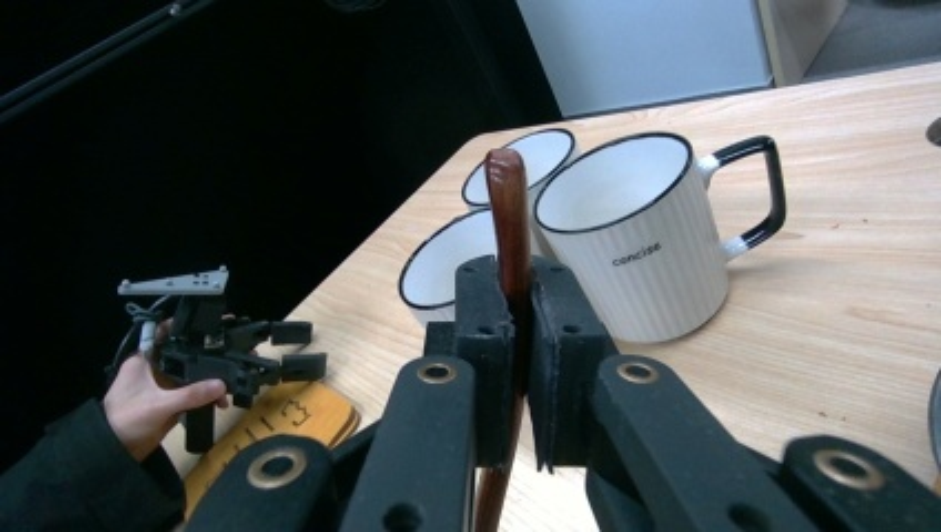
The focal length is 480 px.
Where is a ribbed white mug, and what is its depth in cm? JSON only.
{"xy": [624, 220], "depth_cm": 22.7}
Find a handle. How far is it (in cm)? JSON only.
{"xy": [760, 145], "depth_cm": 24.2}
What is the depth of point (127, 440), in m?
0.38
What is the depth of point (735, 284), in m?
0.28
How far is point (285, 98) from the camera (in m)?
1.31
